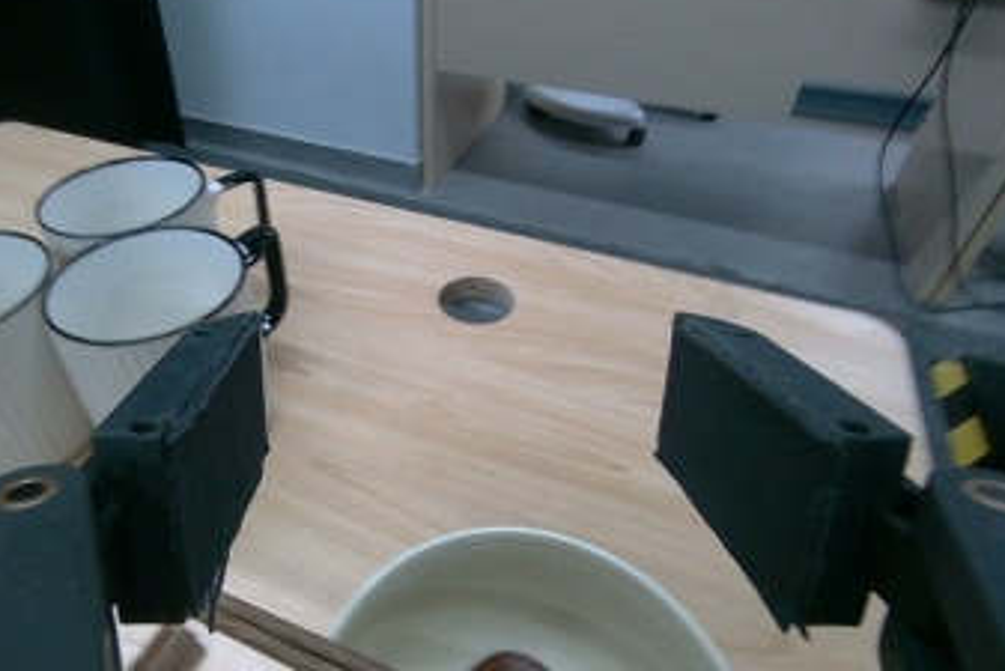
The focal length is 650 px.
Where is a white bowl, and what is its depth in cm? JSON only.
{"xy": [493, 588], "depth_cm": 22.4}
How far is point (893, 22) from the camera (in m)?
1.137
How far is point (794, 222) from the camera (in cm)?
159.9
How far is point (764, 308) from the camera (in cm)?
41.1
